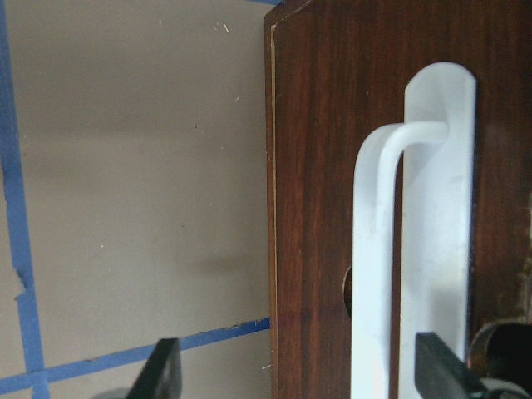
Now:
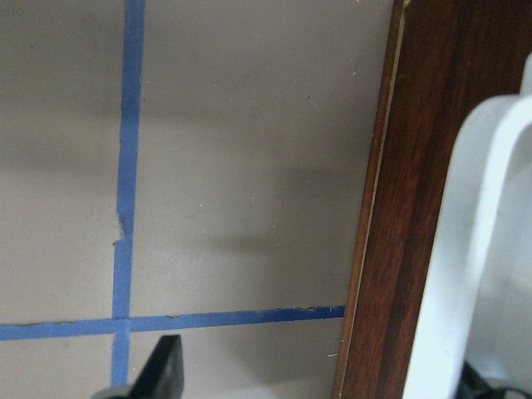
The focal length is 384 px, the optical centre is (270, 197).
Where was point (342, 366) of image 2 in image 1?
[275, 376]
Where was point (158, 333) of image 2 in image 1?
[80, 379]
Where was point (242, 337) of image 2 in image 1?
hidden
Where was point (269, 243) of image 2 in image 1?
[180, 270]
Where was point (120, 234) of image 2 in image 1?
[20, 288]
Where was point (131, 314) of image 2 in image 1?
[46, 365]
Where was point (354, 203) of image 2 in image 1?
[260, 218]
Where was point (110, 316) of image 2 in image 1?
[24, 370]
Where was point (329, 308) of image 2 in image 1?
[254, 322]
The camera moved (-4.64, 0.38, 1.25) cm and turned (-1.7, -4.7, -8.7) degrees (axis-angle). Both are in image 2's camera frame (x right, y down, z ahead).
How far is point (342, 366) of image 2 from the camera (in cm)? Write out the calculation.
Same point in image 1: (275, 376)
Lens distortion: small
Without the rotation = (275, 376) rotated by (1.7, 4.7, 8.7) degrees = (280, 364)
Disparity in x = 280 - 342 = -62 px
Pixels from centre = 280 - 270 = 10 px
Depth = (focal length * move right - pixels from centre * move ahead) / disparity = (384 * (-4.64) - 10 * 1.25) / (-62) = (-1781.76 - 12.5) / (-62) = -1794.26 / (-62) = 28.9 cm
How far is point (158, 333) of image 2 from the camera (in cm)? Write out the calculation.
Same point in image 1: (80, 379)
Lens distortion: small
Without the rotation = (80, 379) rotated by (1.7, 4.7, 8.7) degrees = (97, 332)
Disparity in x = 97 - 158 = -61 px
Pixels from centre = 97 - 270 = -173 px
Depth = (focal length * move right - pixels from centre * move ahead) / disparity = (384 * (-4.64) - (-173) * 1.25) / (-61) = (-1781.76 - (-216.25)) / (-61) = -1565.51 / (-61) = 25.7 cm
